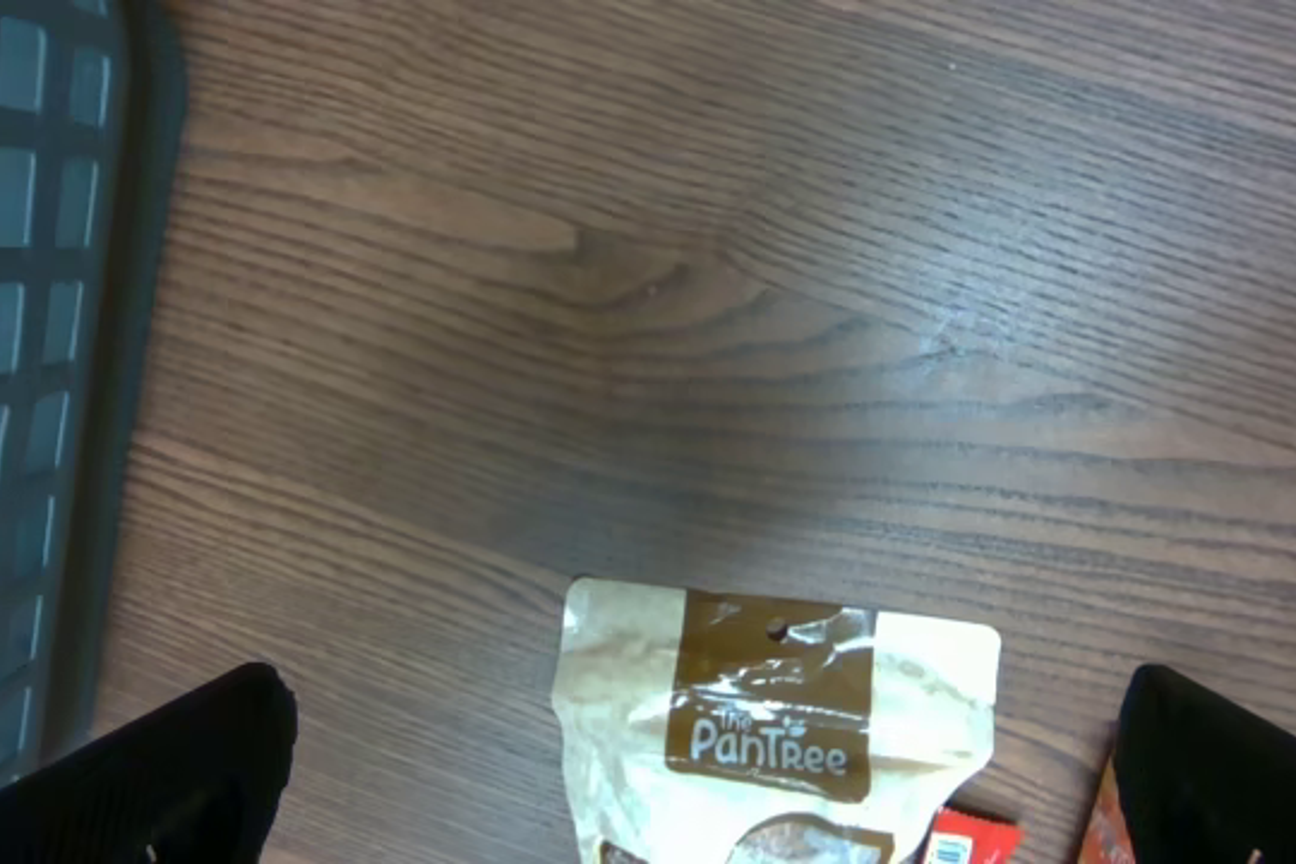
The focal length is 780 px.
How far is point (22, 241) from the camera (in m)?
0.213
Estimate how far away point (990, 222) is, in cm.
25.4
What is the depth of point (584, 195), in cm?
26.5
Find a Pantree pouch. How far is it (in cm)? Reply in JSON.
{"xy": [776, 721], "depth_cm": 27.1}
